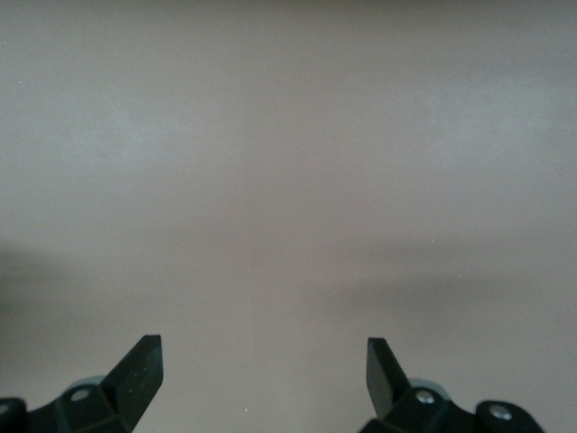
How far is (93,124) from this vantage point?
0.525 meters

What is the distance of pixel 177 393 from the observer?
581 mm

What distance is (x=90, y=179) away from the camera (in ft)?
1.752

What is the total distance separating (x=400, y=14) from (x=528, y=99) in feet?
0.802

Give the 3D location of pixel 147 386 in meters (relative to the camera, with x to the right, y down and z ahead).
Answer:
(-0.056, 0.066, 0.135)

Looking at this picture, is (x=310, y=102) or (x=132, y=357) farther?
(x=310, y=102)

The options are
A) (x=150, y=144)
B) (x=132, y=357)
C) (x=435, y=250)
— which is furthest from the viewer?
(x=435, y=250)

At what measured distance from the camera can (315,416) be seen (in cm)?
59.5

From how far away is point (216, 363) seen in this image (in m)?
0.578

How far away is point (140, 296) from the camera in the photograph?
1.833 feet

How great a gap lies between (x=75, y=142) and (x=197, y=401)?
461mm

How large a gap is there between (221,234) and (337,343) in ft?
0.865

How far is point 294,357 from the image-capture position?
0.582 meters

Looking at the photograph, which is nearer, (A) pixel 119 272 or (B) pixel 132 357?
(B) pixel 132 357

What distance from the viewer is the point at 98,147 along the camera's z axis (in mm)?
529

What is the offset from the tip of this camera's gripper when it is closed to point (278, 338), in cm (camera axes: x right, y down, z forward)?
(-1.0, 14.0, 41.3)

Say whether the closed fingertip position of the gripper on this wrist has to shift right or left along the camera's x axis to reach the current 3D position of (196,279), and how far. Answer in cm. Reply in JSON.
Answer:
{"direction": "left", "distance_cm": 14.0}

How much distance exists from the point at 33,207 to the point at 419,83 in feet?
2.062

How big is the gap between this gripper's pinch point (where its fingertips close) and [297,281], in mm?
406

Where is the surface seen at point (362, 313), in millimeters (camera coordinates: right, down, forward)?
(120, 158, 578)

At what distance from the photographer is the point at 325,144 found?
21.42 inches

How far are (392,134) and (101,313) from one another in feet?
1.791

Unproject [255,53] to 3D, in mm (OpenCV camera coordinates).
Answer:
(-53, -248, 524)

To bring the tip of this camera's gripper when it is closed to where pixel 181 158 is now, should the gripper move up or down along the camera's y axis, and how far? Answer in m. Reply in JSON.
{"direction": "up", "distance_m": 0.151}

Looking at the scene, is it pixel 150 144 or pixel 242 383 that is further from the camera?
pixel 242 383

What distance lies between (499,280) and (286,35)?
0.526 m

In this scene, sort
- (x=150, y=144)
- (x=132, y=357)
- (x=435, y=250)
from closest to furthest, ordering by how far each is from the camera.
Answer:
1. (x=132, y=357)
2. (x=150, y=144)
3. (x=435, y=250)
